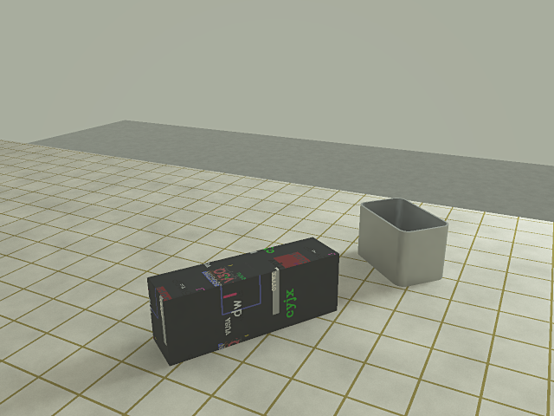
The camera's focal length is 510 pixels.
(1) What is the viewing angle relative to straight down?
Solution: 70°
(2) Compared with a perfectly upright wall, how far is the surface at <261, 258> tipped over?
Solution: 90°
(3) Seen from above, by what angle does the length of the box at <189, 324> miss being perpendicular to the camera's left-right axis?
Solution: 60°
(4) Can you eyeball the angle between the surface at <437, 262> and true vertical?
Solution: 0°
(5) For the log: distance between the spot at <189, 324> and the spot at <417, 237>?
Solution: 25 cm
